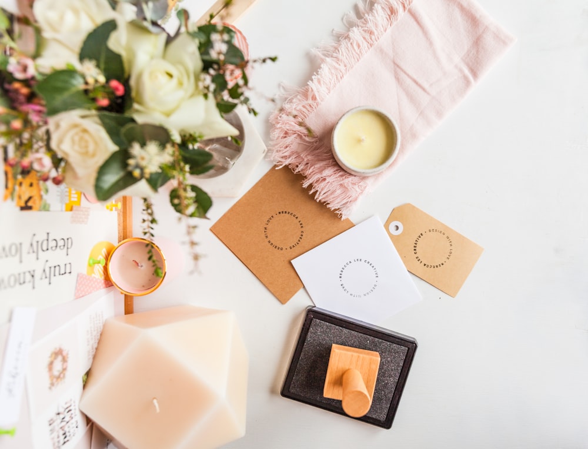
Hey, how wide's the eucalyptus leaf near [63, 92]?
2.9cm
Please determine how far apart the white rose near [168, 82] and the white card near [357, 274] are.
33.5cm
real length of the white rose near [168, 82]?
9.5cm
